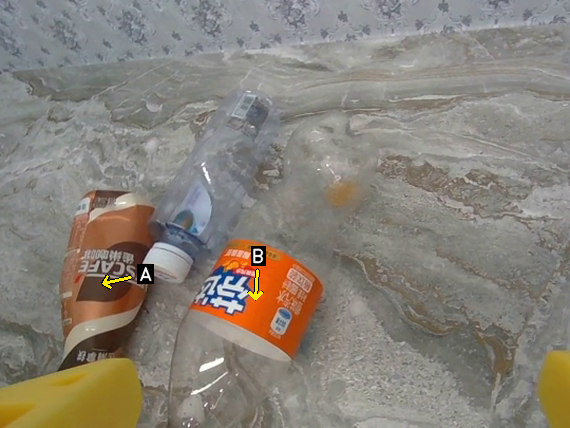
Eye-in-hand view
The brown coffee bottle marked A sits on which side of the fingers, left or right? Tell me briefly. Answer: The answer is left.
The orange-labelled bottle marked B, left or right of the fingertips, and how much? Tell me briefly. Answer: Something like 4.5 centimeters to the left.
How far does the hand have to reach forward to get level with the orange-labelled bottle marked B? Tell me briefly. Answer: That'd be 11.9 centimeters.
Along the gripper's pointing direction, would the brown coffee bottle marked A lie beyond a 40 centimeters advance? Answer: no
